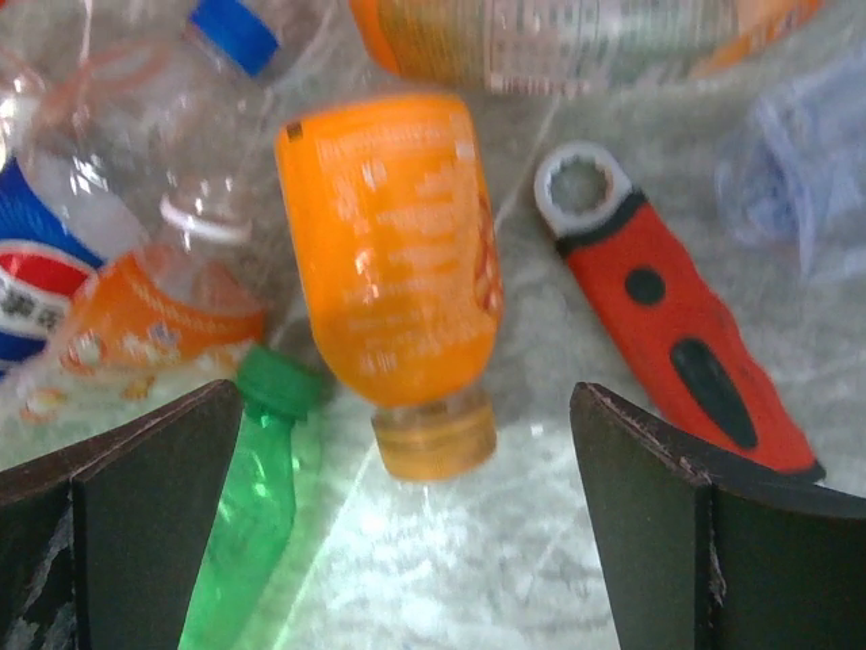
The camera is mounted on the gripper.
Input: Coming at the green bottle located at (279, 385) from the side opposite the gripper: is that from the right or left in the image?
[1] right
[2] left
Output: 2
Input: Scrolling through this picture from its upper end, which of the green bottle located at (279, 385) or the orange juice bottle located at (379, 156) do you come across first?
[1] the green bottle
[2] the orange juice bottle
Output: 2
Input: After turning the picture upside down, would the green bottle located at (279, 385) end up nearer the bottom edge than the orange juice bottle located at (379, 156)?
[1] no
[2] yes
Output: 1
